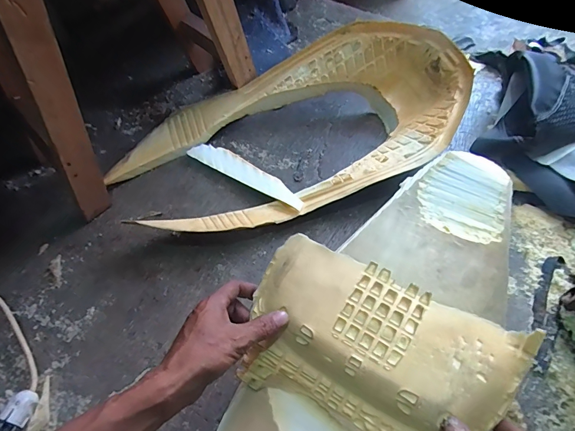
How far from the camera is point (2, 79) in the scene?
0.628 m

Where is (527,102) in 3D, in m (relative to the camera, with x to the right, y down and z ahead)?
(0.423, -0.200, 0.652)

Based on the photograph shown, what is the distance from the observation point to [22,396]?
1.683ft

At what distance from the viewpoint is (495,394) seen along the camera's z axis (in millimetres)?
338

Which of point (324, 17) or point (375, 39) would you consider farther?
point (324, 17)

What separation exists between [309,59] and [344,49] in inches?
2.97

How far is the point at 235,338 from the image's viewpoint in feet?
1.149

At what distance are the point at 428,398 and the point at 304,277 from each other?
0.539 ft

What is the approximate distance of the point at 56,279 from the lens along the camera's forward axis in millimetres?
637

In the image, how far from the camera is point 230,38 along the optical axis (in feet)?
2.206

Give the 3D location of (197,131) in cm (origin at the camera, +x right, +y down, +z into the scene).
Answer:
(-18.6, -17.5, 76.4)

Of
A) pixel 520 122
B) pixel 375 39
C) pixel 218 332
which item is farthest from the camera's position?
pixel 375 39

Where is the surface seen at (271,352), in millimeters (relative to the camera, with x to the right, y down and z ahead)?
(-17, 151, 407)

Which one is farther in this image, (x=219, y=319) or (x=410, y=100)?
(x=410, y=100)

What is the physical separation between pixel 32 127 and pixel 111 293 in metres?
0.372

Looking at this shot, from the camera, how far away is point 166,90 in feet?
2.890

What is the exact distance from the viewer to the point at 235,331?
1.165 feet

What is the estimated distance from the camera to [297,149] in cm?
77.3

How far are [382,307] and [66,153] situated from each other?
20.69 inches

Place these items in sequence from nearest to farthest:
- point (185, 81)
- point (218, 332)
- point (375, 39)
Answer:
point (218, 332) → point (375, 39) → point (185, 81)

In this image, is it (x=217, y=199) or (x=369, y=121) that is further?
(x=369, y=121)

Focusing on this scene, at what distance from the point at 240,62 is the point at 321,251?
0.474m

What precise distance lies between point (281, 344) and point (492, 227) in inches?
12.32
